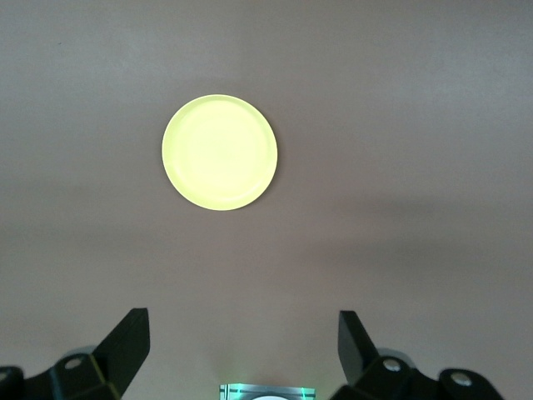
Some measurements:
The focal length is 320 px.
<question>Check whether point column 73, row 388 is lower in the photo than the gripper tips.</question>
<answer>yes</answer>
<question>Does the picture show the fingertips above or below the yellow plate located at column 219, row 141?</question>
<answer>below</answer>
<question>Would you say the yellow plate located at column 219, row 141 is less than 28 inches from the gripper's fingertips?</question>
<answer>yes</answer>
